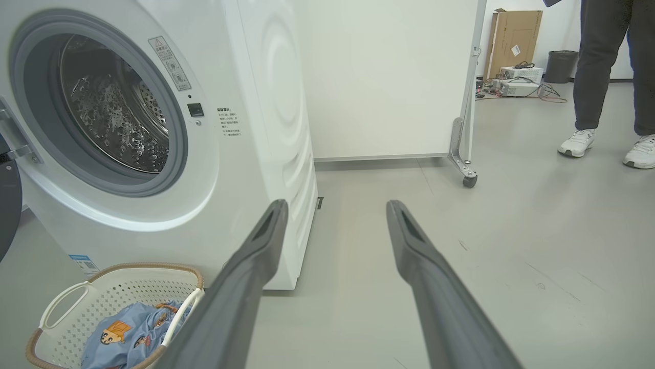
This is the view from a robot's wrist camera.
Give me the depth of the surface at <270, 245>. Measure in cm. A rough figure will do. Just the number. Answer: 8
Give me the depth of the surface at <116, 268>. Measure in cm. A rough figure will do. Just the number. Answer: 56
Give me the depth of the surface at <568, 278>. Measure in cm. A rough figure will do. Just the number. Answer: 58
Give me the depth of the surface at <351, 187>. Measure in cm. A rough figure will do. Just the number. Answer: 106
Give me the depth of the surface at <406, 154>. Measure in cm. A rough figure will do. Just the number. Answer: 108
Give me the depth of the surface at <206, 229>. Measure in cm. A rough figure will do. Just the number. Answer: 51
